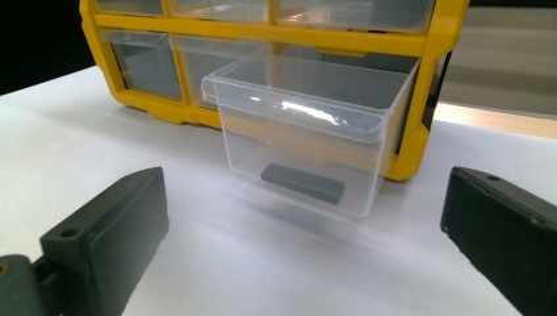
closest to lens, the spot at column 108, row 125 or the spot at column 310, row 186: The spot at column 310, row 186
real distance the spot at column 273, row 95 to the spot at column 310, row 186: 0.068 m
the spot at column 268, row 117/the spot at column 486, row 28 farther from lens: The spot at column 486, row 28
